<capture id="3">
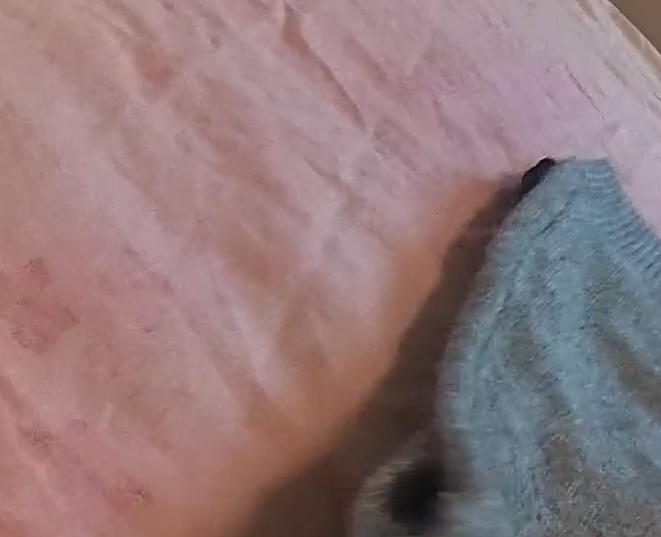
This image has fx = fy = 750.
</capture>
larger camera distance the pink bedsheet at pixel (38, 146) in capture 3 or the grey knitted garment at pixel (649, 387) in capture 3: the grey knitted garment
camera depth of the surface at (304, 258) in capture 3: 188 mm
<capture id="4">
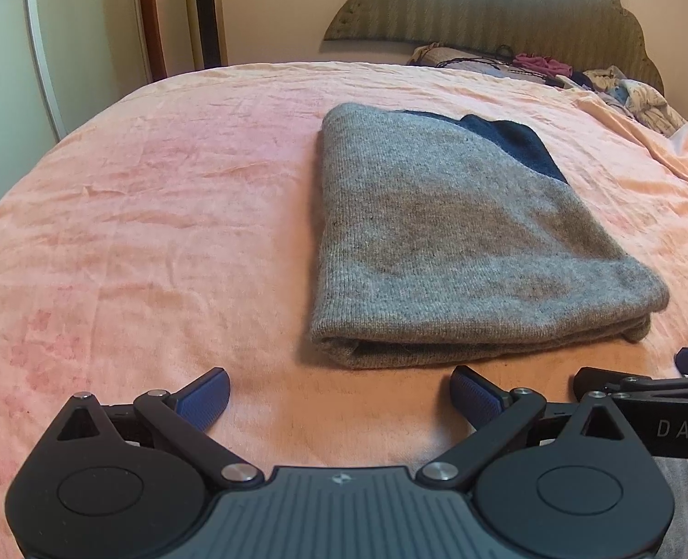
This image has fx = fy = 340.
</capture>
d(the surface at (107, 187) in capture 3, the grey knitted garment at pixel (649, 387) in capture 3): 164 mm
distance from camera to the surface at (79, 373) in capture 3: 133 mm
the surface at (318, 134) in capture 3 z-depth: 228 mm
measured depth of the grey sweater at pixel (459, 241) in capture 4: 173 mm
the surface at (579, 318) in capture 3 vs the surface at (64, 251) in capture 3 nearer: the surface at (64, 251) in capture 3
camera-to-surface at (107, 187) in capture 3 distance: 167 mm
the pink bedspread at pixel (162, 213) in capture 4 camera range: 223 mm
